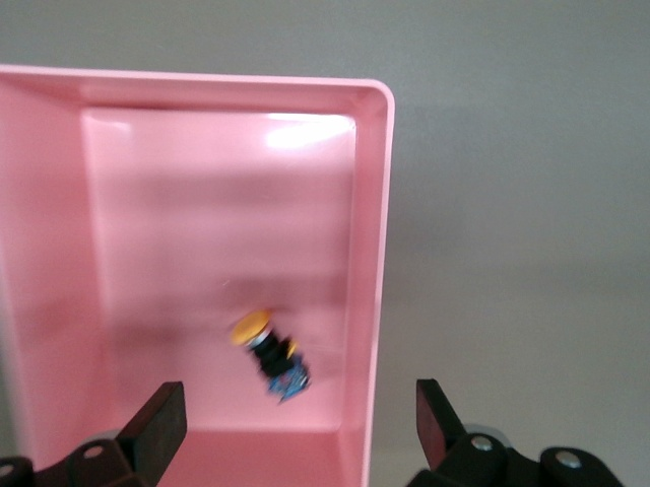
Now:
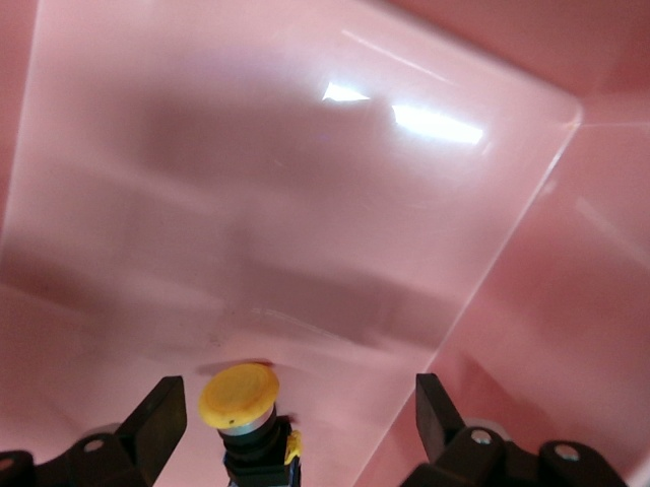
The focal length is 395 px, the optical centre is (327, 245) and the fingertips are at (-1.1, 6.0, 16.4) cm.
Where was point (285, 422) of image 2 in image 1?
[289, 341]
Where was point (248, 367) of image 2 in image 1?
[252, 314]
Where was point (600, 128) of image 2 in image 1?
[363, 123]
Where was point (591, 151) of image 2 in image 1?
[363, 134]
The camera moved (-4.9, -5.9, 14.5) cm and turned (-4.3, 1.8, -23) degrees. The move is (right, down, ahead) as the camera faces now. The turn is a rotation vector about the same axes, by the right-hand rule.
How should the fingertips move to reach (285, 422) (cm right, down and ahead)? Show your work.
Match in image 1: (289, 341)
Lens distortion: small
With the camera's turn undone = (289, 341) rotated by (4.3, -1.8, 23) degrees = (249, 287)
Disparity in y = 287 − 422 = -135 px
Pixels from centre = 287 − 245 = 42 px
Depth = (focal length × move down − pixels from centre × move ahead) / disparity = (395 × (-5.9) − 42 × 14.5) / (-135) = (-2330.5 − 609) / (-135) = -2939.5 / (-135) = 21.8 cm
Right of the camera ≈ -2.4 cm
Down from the camera ≈ 9.9 cm
Offset = (right, down, depth) − fingertips = (-2.4, 9.9, 21.8) − (-1.1, 6.0, 16.4) = (-1.3, 3.9, 5.4) cm
Between the fingers? no
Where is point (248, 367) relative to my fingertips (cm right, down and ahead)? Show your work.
Match in image 1: (252, 314)
Lens distortion: small
With the camera's turn undone = (252, 314) rotated by (4.3, -1.8, 23) degrees = (225, 248)
Disparity in y = 248 − 367 = -119 px
Pixels from centre = 248 − 245 = 3 px
Depth = (focal length × move down − pixels from centre × move ahead) / disparity = (395 × (-5.9) − 3 × 14.5) / (-119) = (-2330.5 − 43.5) / (-119) = -2374 / (-119) = 19.9 cm
Right of the camera = (x − centre x) × depth / focal length = (248 − 327) × 19.9 / 395 = -4.0 cm
Down from the camera = (y − centre y) × depth / focal length = (367 − 245) × 19.9 / 395 = 6.1 cm
Offset = (right, down, depth) − fingertips = (-4.0, 6.1, 19.9) − (-1.1, 6.0, 16.4) = (-2.9, 0.1, 3.5) cm
Between the fingers? no
